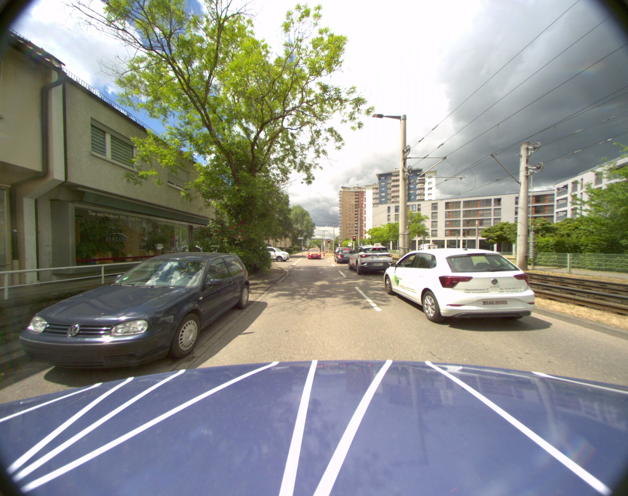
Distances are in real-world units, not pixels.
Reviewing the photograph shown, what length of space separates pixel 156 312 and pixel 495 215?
80171mm

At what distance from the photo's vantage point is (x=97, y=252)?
8334 millimetres

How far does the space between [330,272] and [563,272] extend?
41.0 ft

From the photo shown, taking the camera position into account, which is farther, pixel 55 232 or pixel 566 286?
pixel 566 286

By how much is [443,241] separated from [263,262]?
257 ft

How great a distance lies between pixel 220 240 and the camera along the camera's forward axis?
996cm

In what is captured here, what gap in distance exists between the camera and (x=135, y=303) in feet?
10.5

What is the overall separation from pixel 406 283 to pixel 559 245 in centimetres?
1614

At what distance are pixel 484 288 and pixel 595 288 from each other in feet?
33.3

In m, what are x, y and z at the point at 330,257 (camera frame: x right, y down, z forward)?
(2.34, 1.09, 34.82)

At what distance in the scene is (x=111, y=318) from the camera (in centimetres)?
279

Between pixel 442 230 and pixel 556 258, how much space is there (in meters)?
59.0

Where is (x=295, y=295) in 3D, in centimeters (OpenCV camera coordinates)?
(-68, 160, 779)

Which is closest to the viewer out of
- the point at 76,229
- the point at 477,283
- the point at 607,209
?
the point at 477,283

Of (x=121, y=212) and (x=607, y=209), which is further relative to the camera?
(x=607, y=209)

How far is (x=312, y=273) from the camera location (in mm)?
14023

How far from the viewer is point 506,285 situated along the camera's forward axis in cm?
375

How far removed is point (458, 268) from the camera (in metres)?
4.18

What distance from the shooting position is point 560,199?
2022 inches

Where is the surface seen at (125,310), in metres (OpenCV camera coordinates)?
(-2.44, 0.77, 2.84)

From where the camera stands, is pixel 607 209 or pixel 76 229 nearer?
pixel 76 229

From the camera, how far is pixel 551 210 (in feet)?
187

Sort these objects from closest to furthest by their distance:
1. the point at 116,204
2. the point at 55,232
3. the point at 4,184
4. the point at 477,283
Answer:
the point at 477,283, the point at 4,184, the point at 55,232, the point at 116,204
